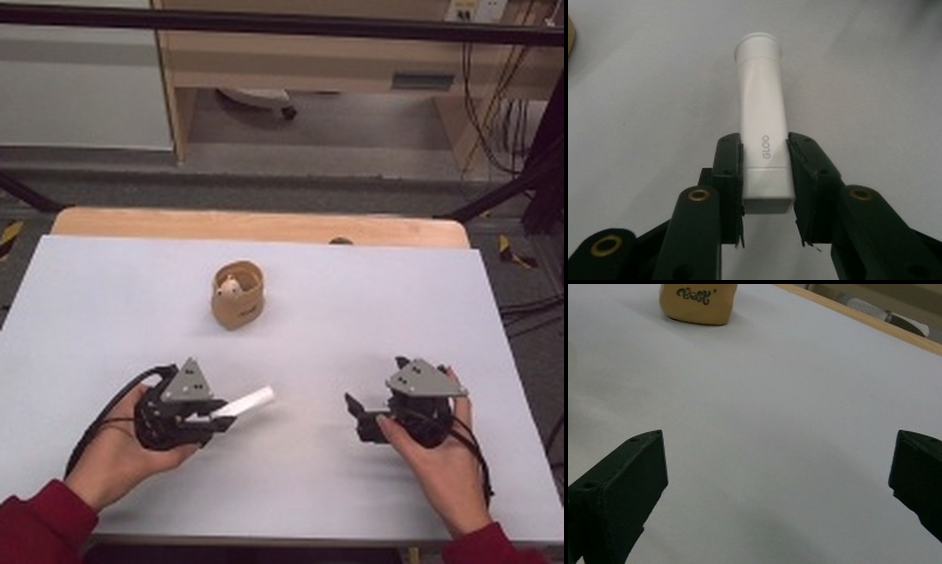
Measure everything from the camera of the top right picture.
In this picture, how far from the camera is point (x=849, y=138) (mm)? No need to be exact. Roughly 168 mm
What's the distance from my viewpoint to point (x=874, y=152) (mm)? No need to be exact. Roughly 164 mm
From this vantage point, how far off is point (x=733, y=79) (mm)? No need to be exact. Roughly 186 mm
